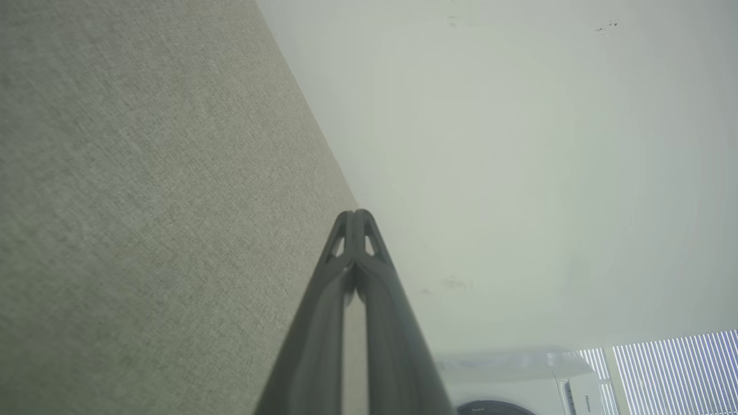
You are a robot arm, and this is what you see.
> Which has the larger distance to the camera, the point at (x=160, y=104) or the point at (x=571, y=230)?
The point at (x=571, y=230)
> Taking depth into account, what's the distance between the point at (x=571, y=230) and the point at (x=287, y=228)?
815 mm
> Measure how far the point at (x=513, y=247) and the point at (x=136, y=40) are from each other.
891 mm
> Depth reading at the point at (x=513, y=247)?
814 mm
